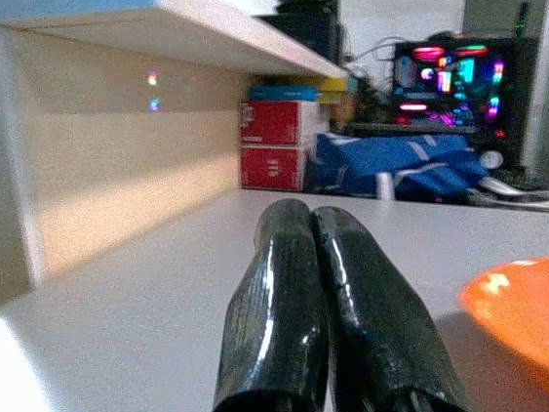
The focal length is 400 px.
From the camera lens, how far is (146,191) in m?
0.634

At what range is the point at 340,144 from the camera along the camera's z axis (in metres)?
0.860

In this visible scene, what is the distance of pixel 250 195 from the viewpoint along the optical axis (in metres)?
0.873

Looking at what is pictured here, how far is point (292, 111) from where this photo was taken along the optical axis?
88.0 cm

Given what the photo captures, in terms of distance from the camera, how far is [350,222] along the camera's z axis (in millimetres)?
83

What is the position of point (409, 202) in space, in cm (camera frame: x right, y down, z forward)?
(27.8, -0.7, 81.5)

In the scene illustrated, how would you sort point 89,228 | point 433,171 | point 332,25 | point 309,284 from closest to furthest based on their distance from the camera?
point 309,284 < point 89,228 < point 433,171 < point 332,25

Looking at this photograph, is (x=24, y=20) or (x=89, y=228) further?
(x=89, y=228)

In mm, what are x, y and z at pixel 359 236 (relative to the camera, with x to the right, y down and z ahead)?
(16, 6, 77)

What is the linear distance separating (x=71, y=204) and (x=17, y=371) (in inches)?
8.88

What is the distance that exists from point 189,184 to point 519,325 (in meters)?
0.583

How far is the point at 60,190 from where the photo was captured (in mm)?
477

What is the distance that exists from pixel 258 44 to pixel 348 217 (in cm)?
52.8

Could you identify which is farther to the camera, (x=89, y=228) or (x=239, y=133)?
(x=239, y=133)

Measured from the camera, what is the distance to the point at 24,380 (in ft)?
1.011

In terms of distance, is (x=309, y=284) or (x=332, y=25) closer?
(x=309, y=284)

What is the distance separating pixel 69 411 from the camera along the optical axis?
0.277m

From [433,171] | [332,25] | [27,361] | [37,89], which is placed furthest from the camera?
[332,25]

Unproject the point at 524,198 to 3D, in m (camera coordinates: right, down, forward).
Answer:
(0.520, -0.015, 0.816)

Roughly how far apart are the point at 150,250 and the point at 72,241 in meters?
0.104

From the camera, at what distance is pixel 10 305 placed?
42.0 cm
